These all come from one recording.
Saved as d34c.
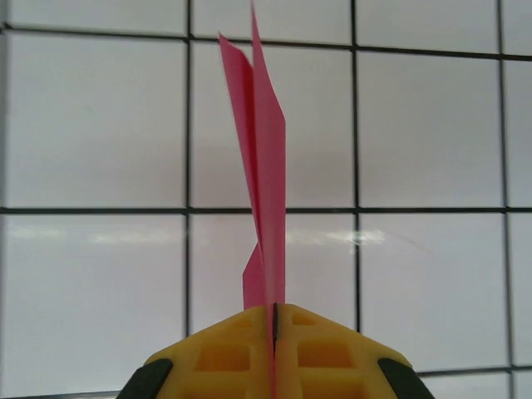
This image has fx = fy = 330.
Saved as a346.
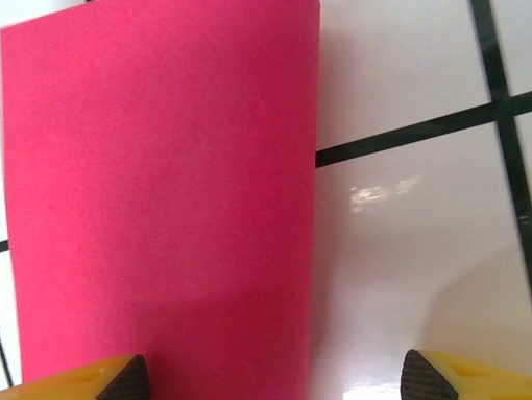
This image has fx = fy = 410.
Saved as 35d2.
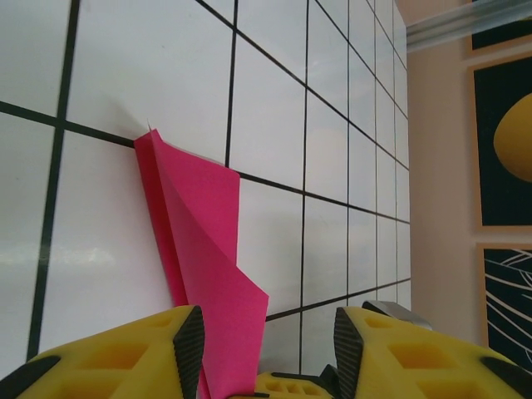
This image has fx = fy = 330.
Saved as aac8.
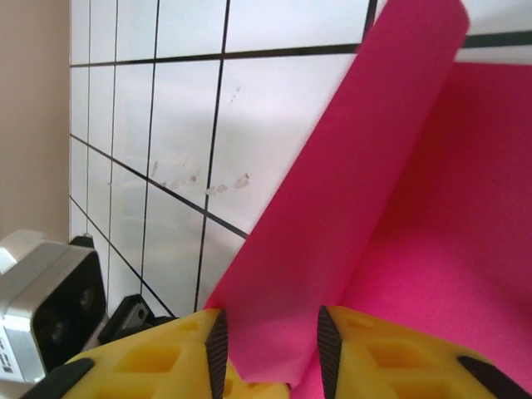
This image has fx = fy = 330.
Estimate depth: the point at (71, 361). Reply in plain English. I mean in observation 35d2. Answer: Roughly 0.063 m from the viewpoint.
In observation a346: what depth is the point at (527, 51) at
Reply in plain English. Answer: 0.083 m.
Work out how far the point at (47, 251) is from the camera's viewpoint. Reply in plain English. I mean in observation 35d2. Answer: The depth is 0.128 m.
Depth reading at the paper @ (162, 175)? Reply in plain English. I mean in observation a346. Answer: It's 0.089 m away.
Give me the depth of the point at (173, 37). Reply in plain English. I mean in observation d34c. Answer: 0.189 m from the camera.
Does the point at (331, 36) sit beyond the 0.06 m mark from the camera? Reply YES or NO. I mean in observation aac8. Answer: YES.
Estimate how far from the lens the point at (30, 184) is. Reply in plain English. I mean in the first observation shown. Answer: 0.178 m, roughly.
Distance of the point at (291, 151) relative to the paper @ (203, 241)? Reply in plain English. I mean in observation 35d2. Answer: Around 0.142 m, point to point.
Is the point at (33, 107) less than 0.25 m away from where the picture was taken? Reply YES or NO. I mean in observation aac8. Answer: NO.
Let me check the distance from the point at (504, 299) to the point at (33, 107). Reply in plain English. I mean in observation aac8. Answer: Somewhere around 0.623 m.
